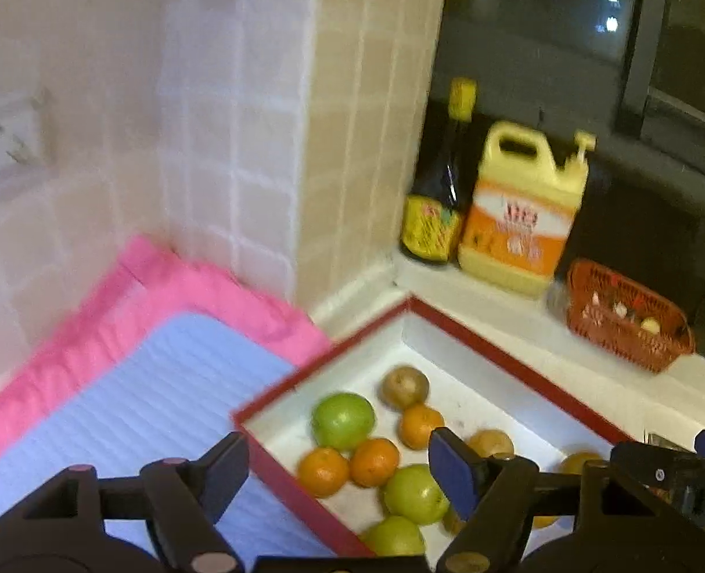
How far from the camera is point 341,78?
36.4cm

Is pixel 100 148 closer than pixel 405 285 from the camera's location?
Yes

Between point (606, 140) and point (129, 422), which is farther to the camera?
point (606, 140)

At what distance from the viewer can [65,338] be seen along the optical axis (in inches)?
15.13

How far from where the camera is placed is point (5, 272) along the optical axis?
0.316 meters

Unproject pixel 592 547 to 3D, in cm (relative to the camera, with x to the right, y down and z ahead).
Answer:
(4.2, 4.3, 5.5)

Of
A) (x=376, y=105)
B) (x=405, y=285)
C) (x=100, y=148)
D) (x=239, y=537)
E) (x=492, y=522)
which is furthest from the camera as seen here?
(x=405, y=285)

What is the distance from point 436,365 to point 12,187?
459mm

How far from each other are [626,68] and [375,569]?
618 millimetres

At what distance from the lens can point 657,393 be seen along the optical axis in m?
0.497

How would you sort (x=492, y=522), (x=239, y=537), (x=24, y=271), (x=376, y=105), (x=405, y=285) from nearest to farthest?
(x=492, y=522) → (x=239, y=537) → (x=24, y=271) → (x=376, y=105) → (x=405, y=285)

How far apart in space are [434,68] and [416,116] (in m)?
0.093

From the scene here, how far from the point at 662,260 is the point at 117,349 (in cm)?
72.4

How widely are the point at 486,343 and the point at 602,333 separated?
24.4cm

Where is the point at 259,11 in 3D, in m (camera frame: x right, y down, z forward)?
(-0.076, -0.240, 0.313)

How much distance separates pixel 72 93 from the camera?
12.47 inches

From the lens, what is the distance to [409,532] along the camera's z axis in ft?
0.851

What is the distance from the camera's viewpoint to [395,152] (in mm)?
526

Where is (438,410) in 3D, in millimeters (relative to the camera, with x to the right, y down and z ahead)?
(84, 118, 398)

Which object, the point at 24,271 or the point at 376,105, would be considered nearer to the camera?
the point at 24,271

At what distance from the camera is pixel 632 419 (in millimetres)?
470

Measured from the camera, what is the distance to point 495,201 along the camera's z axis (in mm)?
553

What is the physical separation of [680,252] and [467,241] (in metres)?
0.332
